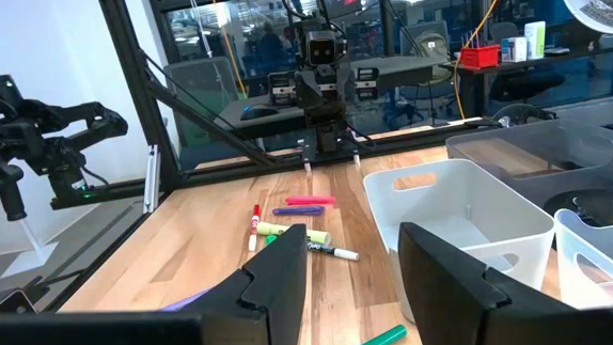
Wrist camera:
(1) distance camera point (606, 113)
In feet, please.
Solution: 10.4 ft
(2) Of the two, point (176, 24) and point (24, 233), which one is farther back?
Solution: point (176, 24)
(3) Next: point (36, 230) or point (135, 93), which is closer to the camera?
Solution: point (135, 93)
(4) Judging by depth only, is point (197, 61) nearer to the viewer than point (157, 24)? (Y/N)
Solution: Y
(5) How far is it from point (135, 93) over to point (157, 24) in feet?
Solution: 11.2 ft
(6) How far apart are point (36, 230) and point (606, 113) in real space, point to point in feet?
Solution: 17.0 ft
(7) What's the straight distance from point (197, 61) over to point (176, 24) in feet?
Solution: 4.2 ft
